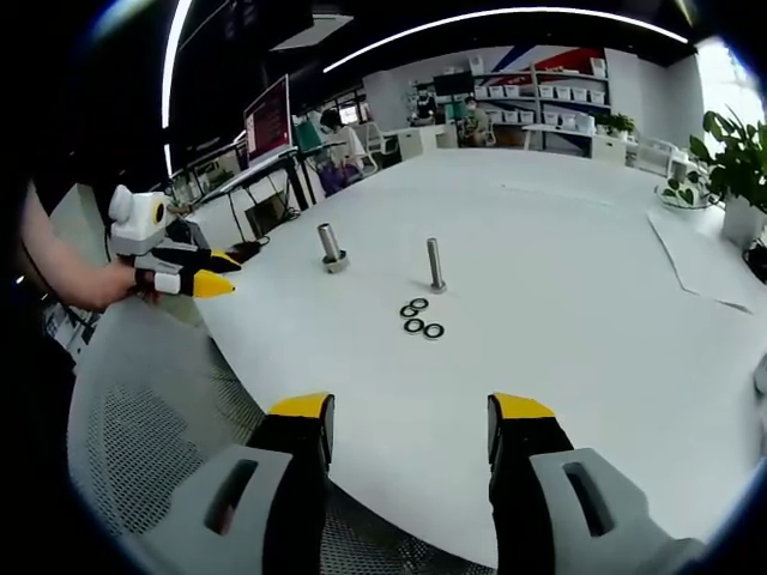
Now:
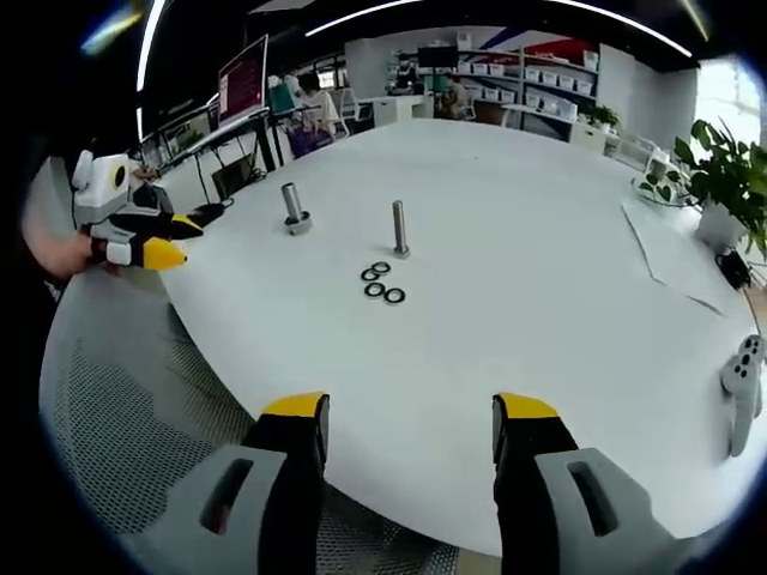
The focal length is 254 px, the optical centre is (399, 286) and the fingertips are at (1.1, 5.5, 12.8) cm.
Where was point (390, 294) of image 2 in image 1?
[429, 329]
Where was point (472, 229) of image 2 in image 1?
[505, 259]
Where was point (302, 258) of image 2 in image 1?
[340, 295]
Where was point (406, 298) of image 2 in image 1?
[445, 333]
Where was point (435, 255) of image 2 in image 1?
[471, 289]
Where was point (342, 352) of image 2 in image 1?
[382, 386]
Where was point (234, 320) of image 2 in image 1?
[275, 354]
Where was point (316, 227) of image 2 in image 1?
[353, 265]
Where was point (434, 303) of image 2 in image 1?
[472, 336]
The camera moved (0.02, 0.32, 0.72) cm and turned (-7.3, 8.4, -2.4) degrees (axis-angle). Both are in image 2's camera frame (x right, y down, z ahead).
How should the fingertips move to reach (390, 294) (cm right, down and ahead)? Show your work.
Same point in image 1: (429, 329)
Lens distortion: small
Without the rotation = (429, 329) rotated by (7.3, -8.4, 2.4) degrees = (390, 296)
Shift in y = 296 - 294 = 2 px, too small to triangulate
Depth ≈ 22.8 cm
Right of the camera = (x - centre x) * depth / focal length = (390 - 399) * 22.8 / 254 = -0.8 cm
Down from the camera = (y - centre y) * depth / focal length = (294 - 286) * 22.8 / 254 = 0.7 cm
From the fingertips = (right, down, depth) - fingertips = (-0.8, 0.7, 22.8) - (1.1, 5.5, 12.8) = (-1.9, -4.8, 10.0) cm
Is that point where the fingertips would close? no
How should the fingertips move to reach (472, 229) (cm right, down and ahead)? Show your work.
Same point in image 1: (505, 259)
Lens distortion: small
Without the rotation = (505, 259) rotated by (7.3, -8.4, 2.4) degrees = (467, 231)
Shift in x = 467 - 472 = -5 px, too small to triangulate
Depth ≈ 29.2 cm
Right of the camera ≈ 8.8 cm
Down from the camera ≈ -6.9 cm
From the fingertips = (right, down, depth) - fingertips = (8.8, -6.9, 29.2) - (1.1, 5.5, 12.8) = (7.7, -12.4, 16.4) cm
Is that point where the fingertips would close? no
